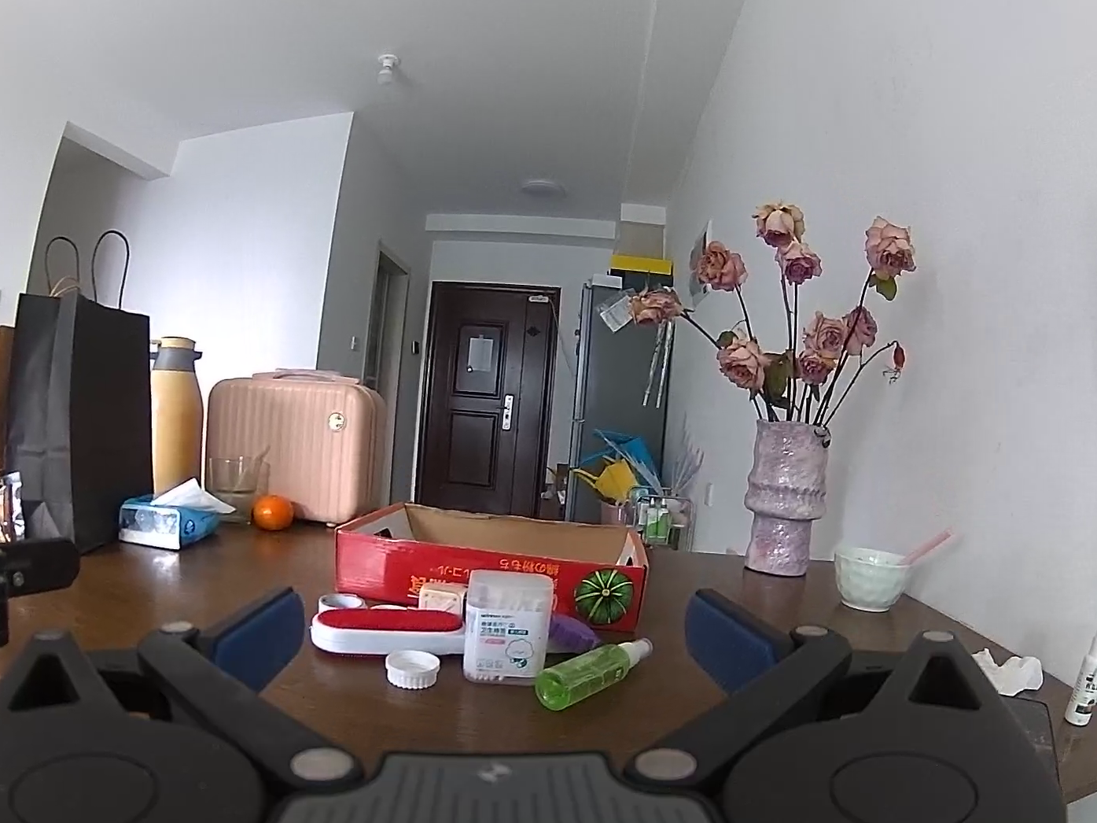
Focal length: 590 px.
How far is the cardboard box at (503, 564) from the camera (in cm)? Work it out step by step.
Physical span: about 31.9 cm
Opposite edges: (336, 545), (645, 581)
Span in the image = sqrt((645 - 336)^2 + (581 - 545)^2) = 311 px
Depth = focal length * physical span / span in the image = 590 * 31.9 / 311 = 60.5 cm
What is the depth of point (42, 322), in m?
0.558
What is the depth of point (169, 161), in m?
3.115
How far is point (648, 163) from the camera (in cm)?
319.8
